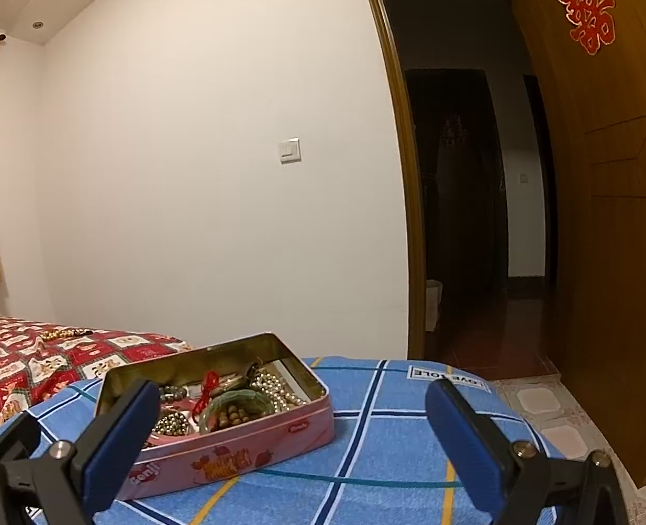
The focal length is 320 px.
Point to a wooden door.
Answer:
(613,194)

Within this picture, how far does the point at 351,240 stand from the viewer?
50.28 inches

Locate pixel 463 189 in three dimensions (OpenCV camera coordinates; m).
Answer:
(1.238, -0.652, 2.591)

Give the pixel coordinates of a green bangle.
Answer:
(236,399)

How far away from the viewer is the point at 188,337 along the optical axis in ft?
4.926

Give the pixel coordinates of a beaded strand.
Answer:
[61,334]

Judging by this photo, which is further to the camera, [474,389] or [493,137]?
[493,137]

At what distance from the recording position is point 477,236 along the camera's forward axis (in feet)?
8.644

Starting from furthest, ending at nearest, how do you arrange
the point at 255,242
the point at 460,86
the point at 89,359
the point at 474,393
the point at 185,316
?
the point at 460,86 → the point at 185,316 → the point at 255,242 → the point at 89,359 → the point at 474,393

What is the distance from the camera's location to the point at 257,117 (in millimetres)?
1256

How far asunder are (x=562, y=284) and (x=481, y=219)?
1.436 meters

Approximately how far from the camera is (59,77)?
137.4 centimetres

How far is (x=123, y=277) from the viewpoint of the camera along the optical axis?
1.517 metres

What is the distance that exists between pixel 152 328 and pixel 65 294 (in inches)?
32.84

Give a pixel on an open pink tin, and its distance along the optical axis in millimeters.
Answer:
[247,451], 200 millimeters

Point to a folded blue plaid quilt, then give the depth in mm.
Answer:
[352, 503], 167 mm

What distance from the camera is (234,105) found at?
1.263 meters

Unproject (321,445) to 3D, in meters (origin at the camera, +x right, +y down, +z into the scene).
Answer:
(0.002, 0.147, 0.230)

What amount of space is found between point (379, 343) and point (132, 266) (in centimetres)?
130.9

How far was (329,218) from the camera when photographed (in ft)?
4.189

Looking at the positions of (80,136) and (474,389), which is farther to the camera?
(80,136)

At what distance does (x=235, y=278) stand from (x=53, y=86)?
200.3 centimetres
